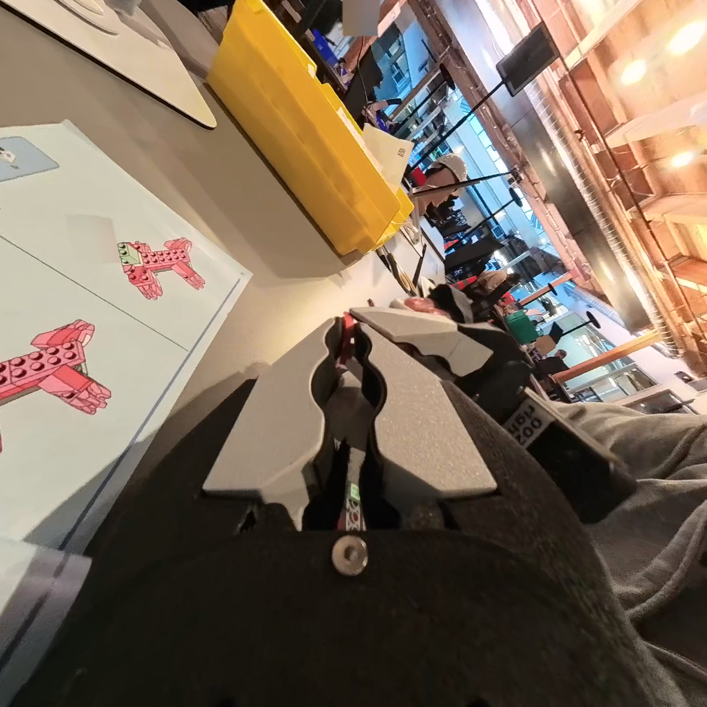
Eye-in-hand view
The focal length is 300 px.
Quick one: depth of pixel (545, 149)?
A: 997 centimetres B: 235 centimetres C: 2054 centimetres D: 484 centimetres
D
is pixel (574, 61) more distant from the lens than pixel (351, 403)
A: Yes B: No
A
From the camera's point of view, is pixel (579, 179) more than 300 centimetres away?
A: No B: Yes
B
Tell me how far into the scene pixel (549, 450) sits, measured from the camera.
A: 33 centimetres B: 57 centimetres C: 19 centimetres D: 98 centimetres
C
Report the depth value at pixel (693, 659).
A: 29 centimetres B: 45 centimetres C: 70 centimetres D: 18 centimetres
D
